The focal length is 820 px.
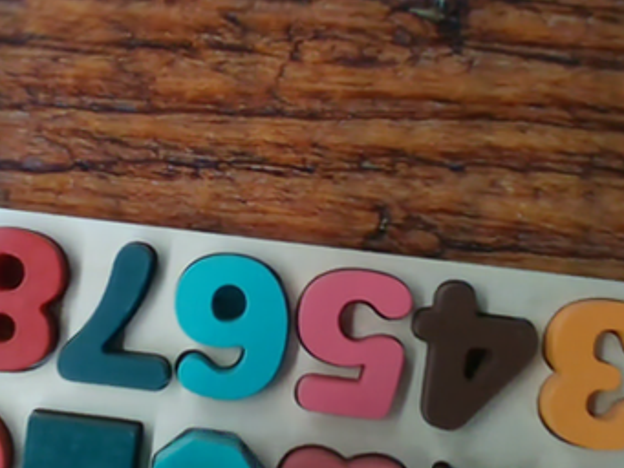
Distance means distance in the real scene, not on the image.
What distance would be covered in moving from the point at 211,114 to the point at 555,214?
11.8 cm

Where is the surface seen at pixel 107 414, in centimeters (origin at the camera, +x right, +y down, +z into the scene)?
(-6.7, 5.9, 26.4)

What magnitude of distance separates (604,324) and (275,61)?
0.134 m

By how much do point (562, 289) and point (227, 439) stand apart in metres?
0.118

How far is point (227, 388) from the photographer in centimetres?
26.0

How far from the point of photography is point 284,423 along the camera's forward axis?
0.880ft

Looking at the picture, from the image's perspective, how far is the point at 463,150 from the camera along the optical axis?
28.0 cm

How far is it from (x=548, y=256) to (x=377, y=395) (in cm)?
7.4

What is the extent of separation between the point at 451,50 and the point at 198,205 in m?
0.097

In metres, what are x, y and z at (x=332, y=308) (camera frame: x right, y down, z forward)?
(0.006, 0.023, 0.263)

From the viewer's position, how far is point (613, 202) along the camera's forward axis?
28.4 cm

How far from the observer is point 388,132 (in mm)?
279

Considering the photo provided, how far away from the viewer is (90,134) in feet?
0.893

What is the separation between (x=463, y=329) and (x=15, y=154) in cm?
15.8

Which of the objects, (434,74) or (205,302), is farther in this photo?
(434,74)

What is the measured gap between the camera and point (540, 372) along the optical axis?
0.273 metres

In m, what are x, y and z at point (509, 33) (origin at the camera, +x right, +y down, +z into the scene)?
(0.064, -0.065, 0.281)

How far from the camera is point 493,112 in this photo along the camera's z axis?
281 mm

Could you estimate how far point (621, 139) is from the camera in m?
0.284
